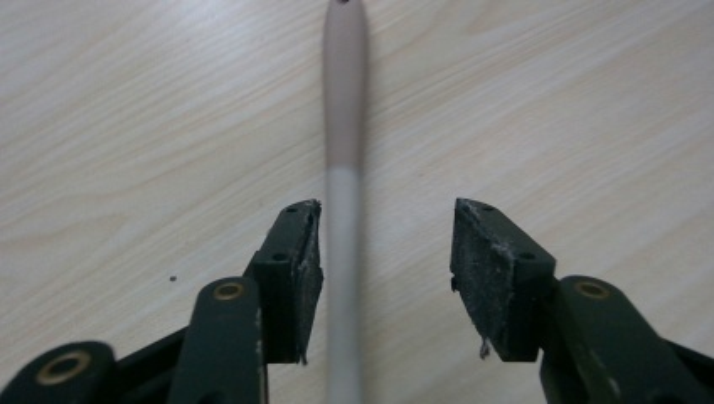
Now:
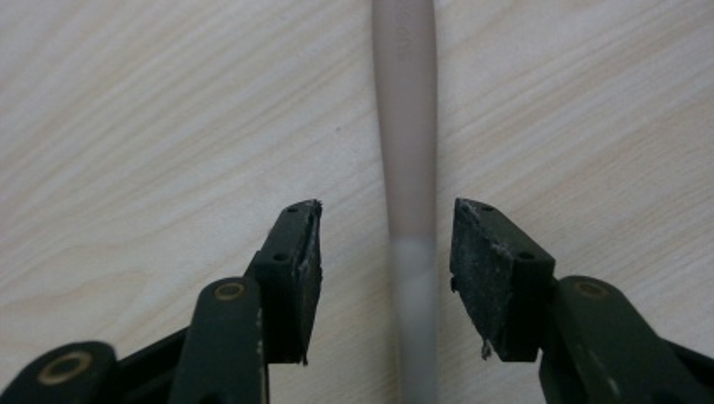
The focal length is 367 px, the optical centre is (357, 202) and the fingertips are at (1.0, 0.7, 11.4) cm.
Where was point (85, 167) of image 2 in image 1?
[90, 137]
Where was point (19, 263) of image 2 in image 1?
[14, 210]
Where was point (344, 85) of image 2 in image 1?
[301, 81]
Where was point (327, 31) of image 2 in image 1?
[293, 47]
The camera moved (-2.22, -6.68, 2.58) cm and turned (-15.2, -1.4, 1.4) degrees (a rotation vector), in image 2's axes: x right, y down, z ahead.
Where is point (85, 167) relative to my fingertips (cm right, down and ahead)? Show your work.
Match in image 1: (90, 137)
Lens distortion: small
Without the rotation = (90, 137) rotated by (15.2, 1.4, -1.4) degrees = (79, 38)
Shift in y = 38 - 167 = -129 px
Pixels from centre = 38 - 202 = -164 px
Depth = (focal length * move down - pixels from centre * move ahead) / shift = (367 * (-6.68) - (-164) * 2.58) / (-129) = (-2451.56 - (-423.12)) / (-129) = -2028.44 / (-129) = 15.7 cm
Right of the camera ~ -11.8 cm
Down from the camera ~ -1.5 cm
From the fingertips = (right, down, depth) - fingertips = (-11.8, -1.5, 15.7) - (1.0, 0.7, 11.4) = (-12.8, -2.2, 4.3) cm
Would closing now pinch that exact spot? no
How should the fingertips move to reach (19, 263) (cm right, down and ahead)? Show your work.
Match in image 1: (14, 210)
Lens distortion: small
Without the rotation = (14, 210) rotated by (15.2, 1.4, -1.4) degrees = (21, 120)
Shift in y = 120 - 263 = -143 px
Pixels from centre = 120 - 202 = -82 px
Depth = (focal length * move down - pixels from centre * move ahead) / shift = (367 * (-6.68) - (-82) * 2.58) / (-143) = (-2451.56 - (-211.56)) / (-143) = -2240 / (-143) = 15.7 cm
Right of the camera = (x - centre x) * depth / focal length = (19 - 357) * 15.7 / 367 = -14.5 cm
Down from the camera = (y - centre y) * depth / focal length = (263 - 202) * 15.7 / 367 = 2.6 cm
From the fingertips = (right, down, depth) - fingertips = (-14.5, 2.6, 15.7) - (1.0, 0.7, 11.4) = (-15.5, 1.9, 4.3) cm
Would closing now pinch that exact spot? no
